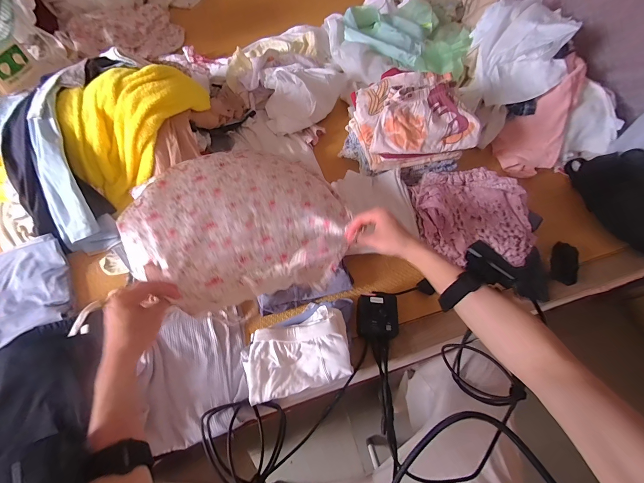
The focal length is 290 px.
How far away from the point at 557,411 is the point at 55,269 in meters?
0.823

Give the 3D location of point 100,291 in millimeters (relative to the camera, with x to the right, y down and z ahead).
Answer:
(-440, 100, 583)

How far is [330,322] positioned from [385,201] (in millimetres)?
314

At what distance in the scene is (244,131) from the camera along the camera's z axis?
79.8cm

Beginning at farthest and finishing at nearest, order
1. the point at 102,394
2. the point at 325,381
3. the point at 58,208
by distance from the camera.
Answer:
the point at 58,208 > the point at 325,381 > the point at 102,394

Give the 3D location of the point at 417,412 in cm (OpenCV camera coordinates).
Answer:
(21.3, 38.0, 65.3)

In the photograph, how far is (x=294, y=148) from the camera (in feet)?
2.566

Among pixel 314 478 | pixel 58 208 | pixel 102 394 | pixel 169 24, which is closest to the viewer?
pixel 102 394

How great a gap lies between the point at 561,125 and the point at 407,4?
0.773m

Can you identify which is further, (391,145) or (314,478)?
(314,478)

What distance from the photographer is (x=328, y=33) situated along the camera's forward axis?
1.024m

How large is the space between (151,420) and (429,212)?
2.113ft

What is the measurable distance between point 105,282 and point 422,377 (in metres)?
0.699

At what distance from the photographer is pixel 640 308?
3.543 ft

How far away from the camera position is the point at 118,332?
0.340 metres

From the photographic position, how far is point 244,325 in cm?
57.0

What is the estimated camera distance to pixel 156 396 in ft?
1.572

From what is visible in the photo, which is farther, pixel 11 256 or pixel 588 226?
pixel 588 226

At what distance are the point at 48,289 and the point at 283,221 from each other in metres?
0.480

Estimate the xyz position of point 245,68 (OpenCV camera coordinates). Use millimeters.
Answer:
(-222, -504, 854)

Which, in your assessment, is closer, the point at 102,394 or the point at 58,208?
the point at 102,394

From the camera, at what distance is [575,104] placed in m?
0.812

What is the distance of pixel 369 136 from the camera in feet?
2.231
